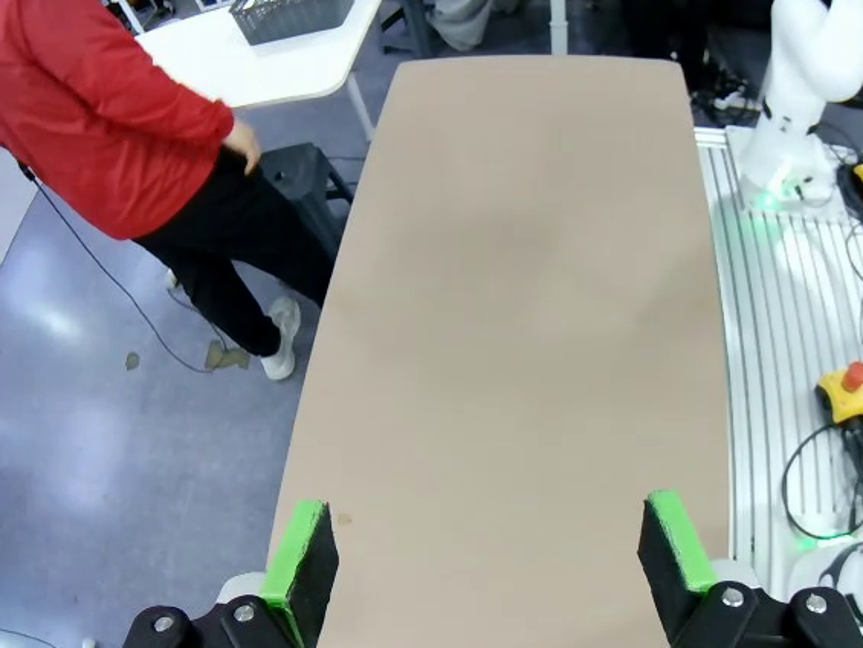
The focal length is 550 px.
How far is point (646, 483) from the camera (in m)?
0.672
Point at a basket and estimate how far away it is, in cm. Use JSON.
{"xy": [290, 5], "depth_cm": 114.2}
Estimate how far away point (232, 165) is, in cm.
103.5
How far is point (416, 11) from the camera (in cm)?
211.8
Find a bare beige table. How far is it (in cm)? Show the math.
Pixel: (518, 333)
Endpoints: (304, 385), (726, 385)
Size in the image = 726 - 304 = 422 px
True size ≈ 60.0 cm
Distance from the camera = focal length · true size / size in the image = 550 · 60.0 / 422 = 78.2 cm
